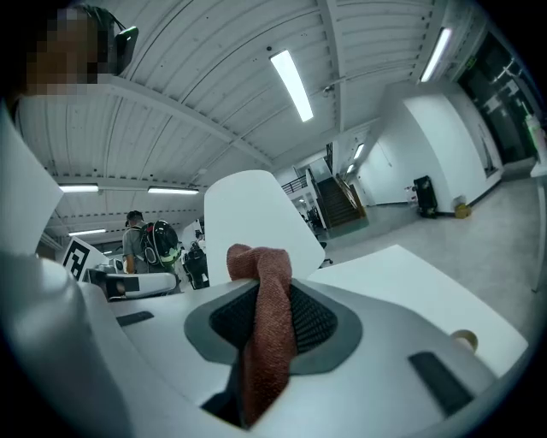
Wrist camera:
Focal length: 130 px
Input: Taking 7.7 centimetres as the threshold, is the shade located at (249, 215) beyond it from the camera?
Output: yes
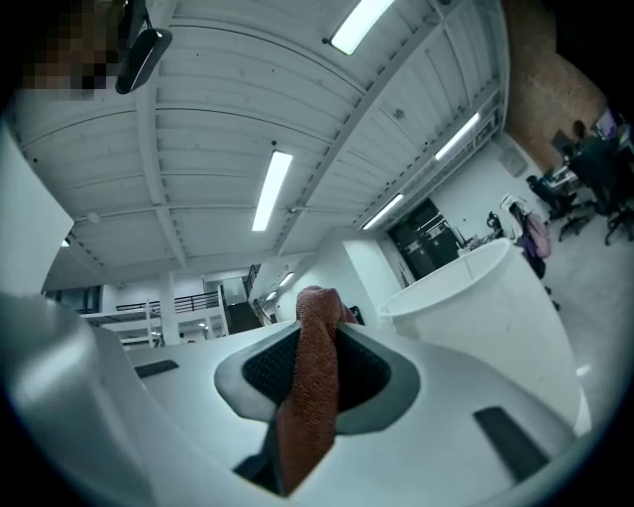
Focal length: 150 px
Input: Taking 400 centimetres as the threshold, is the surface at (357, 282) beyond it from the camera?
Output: no
